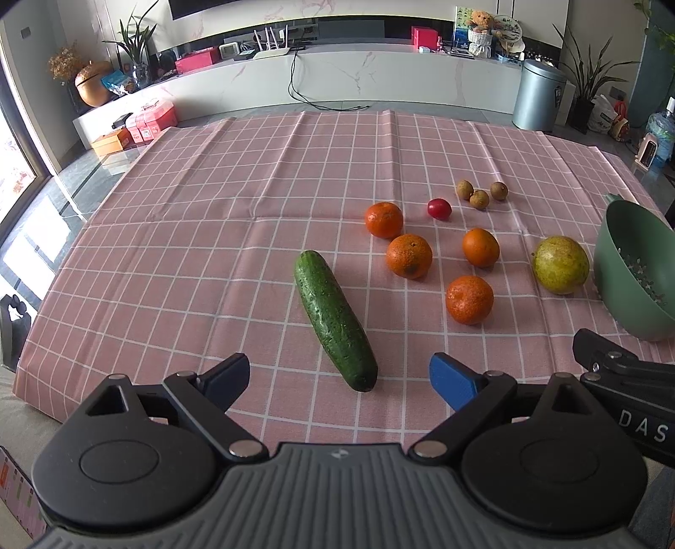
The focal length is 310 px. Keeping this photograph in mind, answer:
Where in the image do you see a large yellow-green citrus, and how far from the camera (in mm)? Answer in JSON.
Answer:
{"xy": [560, 264], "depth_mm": 269}

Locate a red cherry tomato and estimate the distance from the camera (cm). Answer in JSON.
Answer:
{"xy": [439, 208], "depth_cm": 36.8}

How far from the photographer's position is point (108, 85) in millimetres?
1384

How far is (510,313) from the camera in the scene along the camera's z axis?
0.975 ft

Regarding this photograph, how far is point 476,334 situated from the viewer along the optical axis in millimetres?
288

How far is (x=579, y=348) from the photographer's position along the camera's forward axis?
0.431ft

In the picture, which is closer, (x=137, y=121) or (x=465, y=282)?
(x=465, y=282)

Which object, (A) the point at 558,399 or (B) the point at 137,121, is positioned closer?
(A) the point at 558,399

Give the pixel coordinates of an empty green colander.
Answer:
(633,270)

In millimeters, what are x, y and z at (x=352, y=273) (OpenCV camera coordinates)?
(14, -10, 342)

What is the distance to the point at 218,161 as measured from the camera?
51.0cm

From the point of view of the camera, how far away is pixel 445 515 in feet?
0.134

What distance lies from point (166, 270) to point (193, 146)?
1.120ft

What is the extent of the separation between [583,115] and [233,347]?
230.3 centimetres

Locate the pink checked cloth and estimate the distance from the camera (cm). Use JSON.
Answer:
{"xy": [190, 254], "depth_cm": 37.7}

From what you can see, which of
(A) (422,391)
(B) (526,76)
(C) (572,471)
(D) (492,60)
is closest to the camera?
(C) (572,471)

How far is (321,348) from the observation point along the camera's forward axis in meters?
0.292

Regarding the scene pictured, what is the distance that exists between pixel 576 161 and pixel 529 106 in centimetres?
114.2

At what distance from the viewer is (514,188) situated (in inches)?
16.49

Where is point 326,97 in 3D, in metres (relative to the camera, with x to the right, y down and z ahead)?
(-0.072, -1.045, 1.563)

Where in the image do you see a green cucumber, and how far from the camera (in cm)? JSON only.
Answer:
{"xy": [334, 319], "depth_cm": 26.8}

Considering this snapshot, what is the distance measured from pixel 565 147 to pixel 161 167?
852 millimetres
